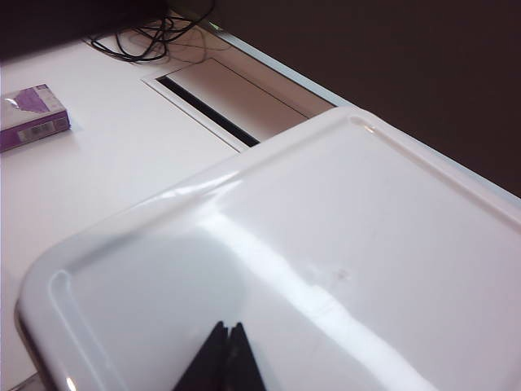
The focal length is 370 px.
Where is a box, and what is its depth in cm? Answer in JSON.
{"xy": [33, 114], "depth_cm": 35.5}
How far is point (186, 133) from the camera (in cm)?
40.5
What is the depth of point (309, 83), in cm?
49.8
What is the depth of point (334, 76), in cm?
43.7
